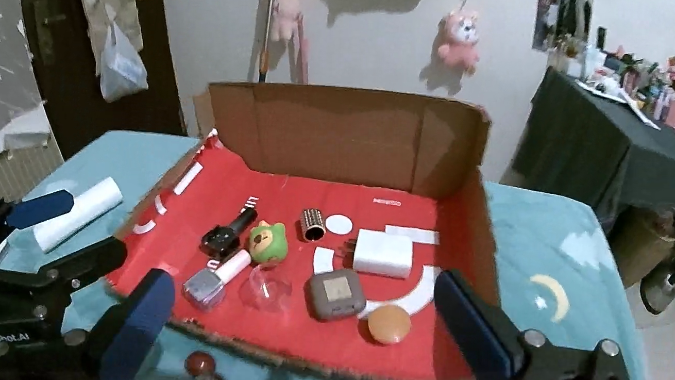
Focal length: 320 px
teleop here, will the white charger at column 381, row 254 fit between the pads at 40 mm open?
No.

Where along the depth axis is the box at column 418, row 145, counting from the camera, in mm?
From the viewpoint of this photo, the box at column 418, row 145 is 364 mm away.

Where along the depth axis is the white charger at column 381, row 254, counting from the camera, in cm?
The white charger at column 381, row 254 lies at roughly 29.9 cm from the camera.

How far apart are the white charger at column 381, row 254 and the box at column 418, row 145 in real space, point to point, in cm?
The distance separating the white charger at column 381, row 254 and the box at column 418, row 145 is roughly 14.7 cm.

